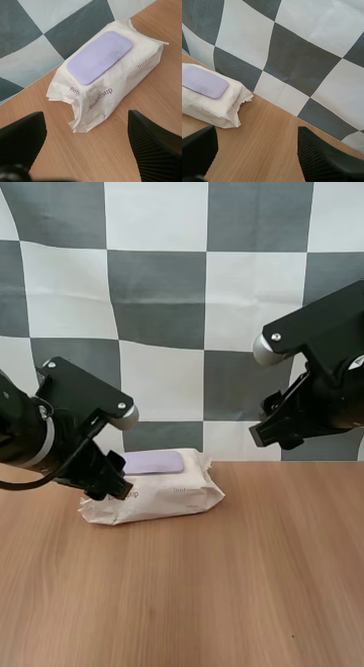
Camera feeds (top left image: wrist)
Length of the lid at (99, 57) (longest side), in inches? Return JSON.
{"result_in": 4.3}
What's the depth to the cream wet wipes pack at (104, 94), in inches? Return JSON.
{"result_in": 9.6}
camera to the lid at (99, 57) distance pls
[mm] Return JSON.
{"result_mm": 240}
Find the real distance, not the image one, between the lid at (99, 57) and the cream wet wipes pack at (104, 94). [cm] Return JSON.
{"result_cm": 6.2}
